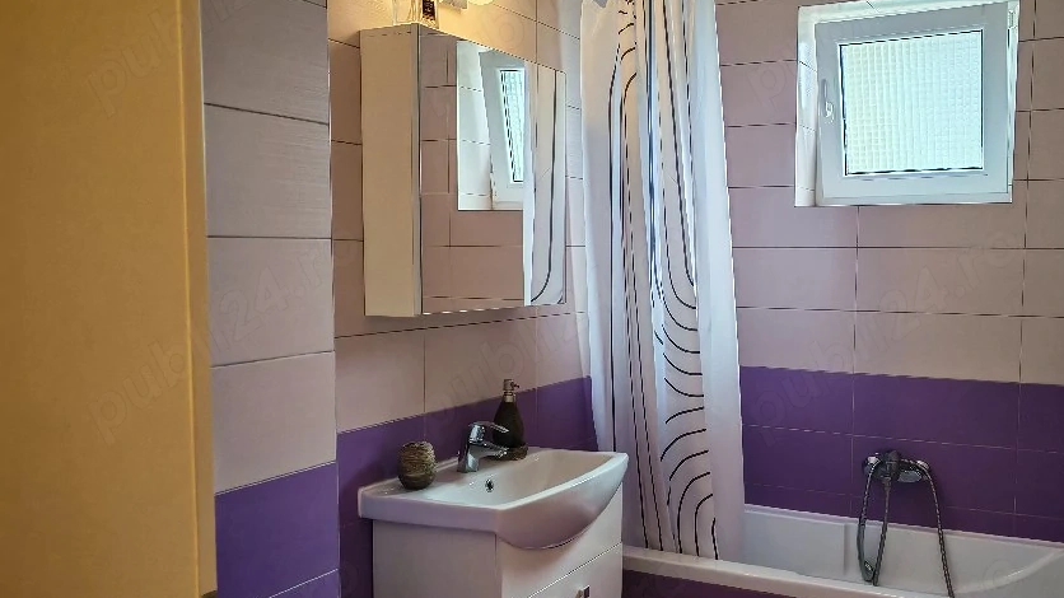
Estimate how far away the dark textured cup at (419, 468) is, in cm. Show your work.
Opposite edges: (416, 441), (416, 490)
Actual span: about 11.0 cm
Span in pixels = 490 - 441 = 49 px
Focal length: about 990 px
Depth = focal length * actual span / span in pixels = 990 * 11.0 / 49 = 222.2 cm
